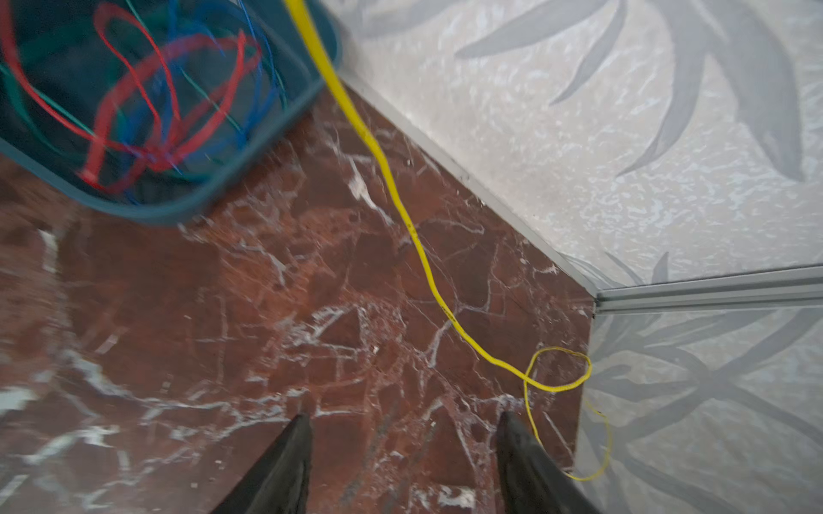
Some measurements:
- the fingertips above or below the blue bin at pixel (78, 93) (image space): Below.
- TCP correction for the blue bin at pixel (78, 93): Left by 24.1 cm, up by 9.4 cm.
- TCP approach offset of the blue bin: 19.0 cm.
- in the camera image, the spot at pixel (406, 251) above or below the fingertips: Above.
